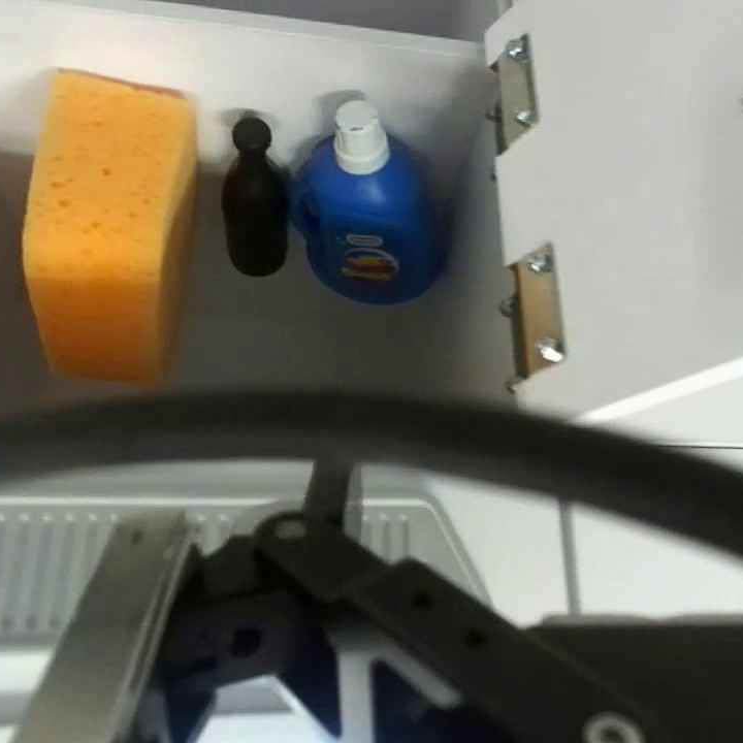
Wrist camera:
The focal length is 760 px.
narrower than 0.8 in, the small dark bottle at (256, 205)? no
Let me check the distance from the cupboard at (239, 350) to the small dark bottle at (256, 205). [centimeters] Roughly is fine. Close to 9 cm.
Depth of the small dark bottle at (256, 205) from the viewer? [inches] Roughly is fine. I'd say 15 in.
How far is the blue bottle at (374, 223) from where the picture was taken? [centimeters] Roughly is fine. Roughly 36 cm from the viewpoint.
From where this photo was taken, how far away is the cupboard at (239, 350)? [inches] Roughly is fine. I'd estimate 17 in.
